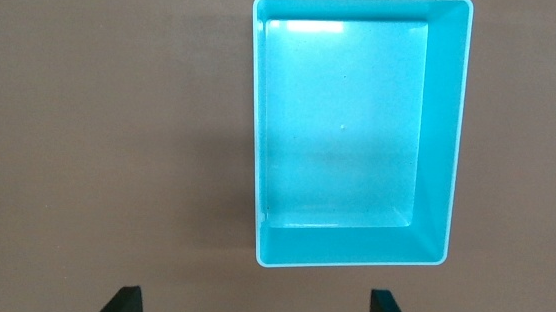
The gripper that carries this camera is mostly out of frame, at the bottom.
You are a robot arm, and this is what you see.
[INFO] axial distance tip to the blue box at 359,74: 0.382 m
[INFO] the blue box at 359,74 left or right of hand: right
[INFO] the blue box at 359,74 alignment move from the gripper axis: right: 0.116 m; up: 0.131 m
